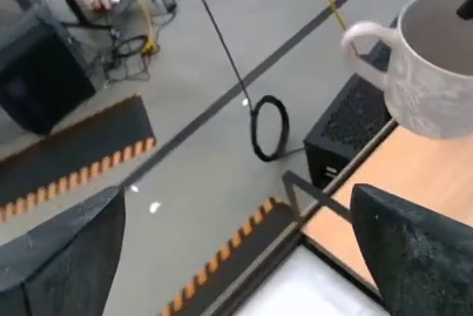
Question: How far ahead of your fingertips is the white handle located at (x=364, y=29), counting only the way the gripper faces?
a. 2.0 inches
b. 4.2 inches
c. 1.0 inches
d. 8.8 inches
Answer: d

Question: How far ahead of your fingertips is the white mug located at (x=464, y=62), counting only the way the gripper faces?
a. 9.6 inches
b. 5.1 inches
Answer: a

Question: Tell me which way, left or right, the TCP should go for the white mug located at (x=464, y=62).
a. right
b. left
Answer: a

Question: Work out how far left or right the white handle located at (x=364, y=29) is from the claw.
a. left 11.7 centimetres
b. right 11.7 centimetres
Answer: b

